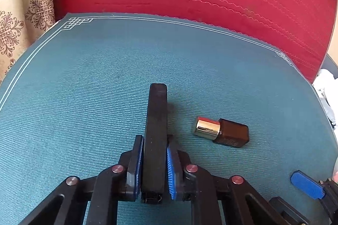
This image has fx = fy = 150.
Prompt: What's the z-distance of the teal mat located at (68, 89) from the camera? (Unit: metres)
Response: It's 0.159 m away.

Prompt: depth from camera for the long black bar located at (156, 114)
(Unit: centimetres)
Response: Close to 11.9 cm.

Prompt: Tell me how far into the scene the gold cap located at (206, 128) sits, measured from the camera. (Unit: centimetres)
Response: Depth: 12.9 cm.

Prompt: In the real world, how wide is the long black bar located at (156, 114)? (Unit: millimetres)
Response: My estimate is 16 mm.

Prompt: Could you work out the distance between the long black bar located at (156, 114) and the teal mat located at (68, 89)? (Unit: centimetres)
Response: 11.2 cm or so.

